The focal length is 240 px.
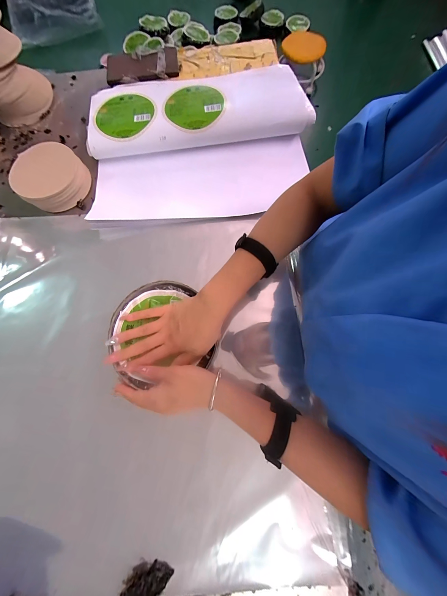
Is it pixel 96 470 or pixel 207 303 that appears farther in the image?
pixel 96 470

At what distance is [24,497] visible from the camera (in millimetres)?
398

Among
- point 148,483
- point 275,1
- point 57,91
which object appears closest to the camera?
point 148,483

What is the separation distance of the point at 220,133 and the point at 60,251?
43.2cm

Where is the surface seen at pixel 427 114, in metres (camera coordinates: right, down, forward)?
(0.175, -0.161, 0.197)

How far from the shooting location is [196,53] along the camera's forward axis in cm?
53.9

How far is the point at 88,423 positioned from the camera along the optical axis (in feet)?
1.44

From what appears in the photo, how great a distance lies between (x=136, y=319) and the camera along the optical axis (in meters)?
0.38

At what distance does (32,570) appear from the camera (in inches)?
14.72

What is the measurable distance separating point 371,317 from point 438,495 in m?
0.14

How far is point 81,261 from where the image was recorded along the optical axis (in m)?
0.48

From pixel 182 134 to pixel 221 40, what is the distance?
1.34 meters

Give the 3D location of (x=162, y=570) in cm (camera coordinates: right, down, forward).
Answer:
(-8.6, 37.1, 36.8)

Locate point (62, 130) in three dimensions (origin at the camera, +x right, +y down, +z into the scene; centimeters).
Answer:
(-41.2, -43.1, 55.0)

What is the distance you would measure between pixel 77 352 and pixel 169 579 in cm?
36.5

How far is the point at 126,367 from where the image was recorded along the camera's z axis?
0.37m

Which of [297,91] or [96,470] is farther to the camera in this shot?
[297,91]

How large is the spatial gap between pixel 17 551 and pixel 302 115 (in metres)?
0.93

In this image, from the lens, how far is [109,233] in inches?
18.92

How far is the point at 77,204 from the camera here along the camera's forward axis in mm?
499

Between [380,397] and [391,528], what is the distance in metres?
0.12

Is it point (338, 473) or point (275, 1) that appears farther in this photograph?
point (275, 1)

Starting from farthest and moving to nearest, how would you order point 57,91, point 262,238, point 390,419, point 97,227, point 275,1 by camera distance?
point 275,1 → point 57,91 → point 97,227 → point 262,238 → point 390,419
